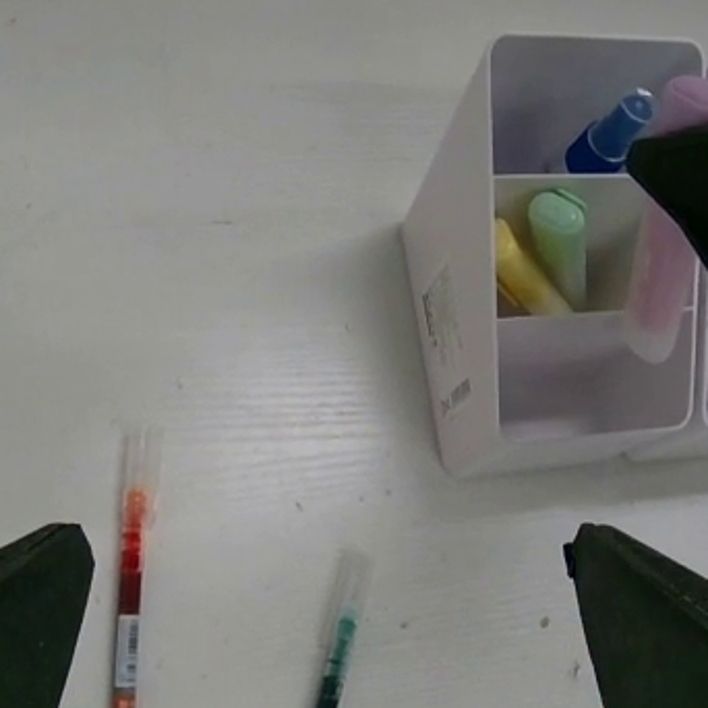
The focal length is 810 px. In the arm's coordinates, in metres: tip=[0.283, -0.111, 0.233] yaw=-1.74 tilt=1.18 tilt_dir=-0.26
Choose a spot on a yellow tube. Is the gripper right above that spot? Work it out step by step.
Yellow tube: at (518, 272)
Going straight down, the gripper lands at: (239, 628)
Gap right in the image ≈ 0.102 m
Gap up in the image ≈ 0.138 m
Image right, in the arm's axes = (cos(yaw), sin(yaw)) = (cos(-1.74), sin(-1.74)) = (-0.168, -0.986)
Image up, in the arm's axes = (-sin(yaw), cos(yaw)) = (0.986, -0.168)
Move = gap right * image right + gap up * image up = 0.102 * (-0.168, -0.986) + 0.138 * (0.986, -0.168) = (0.119, -0.124) m
Goal = tip + move = (0.283, -0.111) + (0.119, -0.124) = (0.402, -0.235) m
Length of the move = sqrt(0.119^2 + (-0.124)^2) = 0.172 m
Lined up (within 0.02 m)? 0.172 >= 0.02, so no
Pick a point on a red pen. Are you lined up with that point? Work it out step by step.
Red pen: at (129, 617)
Going straight down, the gripper lands at: (239, 628)
Gap right in the image ≈ -0.047 m
Gap up in the image ≈ 0.003 m
Image right, in the arm's axes = (cos(yaw), sin(yaw)) = (cos(-1.74), sin(-1.74)) = (-0.168, -0.986)
Image up, in the arm's axes = (-sin(yaw), cos(yaw)) = (0.986, -0.168)
Move = gap right * image right + gap up * image up = -0.047 * (-0.168, -0.986) + 0.003 * (0.986, -0.168) = (0.011, 0.046) m
Goal = tip + move = (0.283, -0.111) + (0.011, 0.046) = (0.294, -0.065) m
Length of the move = sqrt(0.011^2 + 0.046^2) = 0.047 m
Lined up (within 0.02 m)? 0.047 >= 0.02, so no
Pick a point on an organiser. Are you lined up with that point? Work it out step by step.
Organiser: at (456, 338)
Going straight down, the gripper lands at: (239, 628)
Gap right in the image ≈ 0.086 m
Gap up in the image ≈ 0.123 m
Image right, in the arm's axes = (cos(yaw), sin(yaw)) = (cos(-1.74), sin(-1.74)) = (-0.168, -0.986)
Image up, in the arm's axes = (-sin(yaw), cos(yaw)) = (0.986, -0.168)
Move = gap right * image right + gap up * image up = 0.086 * (-0.168, -0.986) + 0.123 * (0.986, -0.168) = (0.107, -0.105) m
Goal = tip + move = (0.283, -0.111) + (0.107, -0.105) = (0.390, -0.216) m
Length of the move = sqrt(0.107^2 + (-0.105)^2) = 0.150 m
Lined up (within 0.02 m)? 0.150 >= 0.02, so no
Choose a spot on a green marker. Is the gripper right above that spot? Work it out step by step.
Green marker: at (559, 245)
Going straight down, the gripper lands at: (239, 628)
Gap right in the image ≈ 0.115 m
Gap up in the image ≈ 0.145 m
Image right, in the arm's axes = (cos(yaw), sin(yaw)) = (cos(-1.74), sin(-1.74)) = (-0.168, -0.986)
Image up, in the arm's axes = (-sin(yaw), cos(yaw)) = (0.986, -0.168)
Move = gap right * image right + gap up * image up = 0.115 * (-0.168, -0.986) + 0.145 * (0.986, -0.168) = (0.124, -0.138) m
Goal = tip + move = (0.283, -0.111) + (0.124, -0.138) = (0.407, -0.249) m
Length of the move = sqrt(0.124^2 + (-0.138)^2) = 0.186 m
Lined up (within 0.02 m)? 0.186 >= 0.02, so no
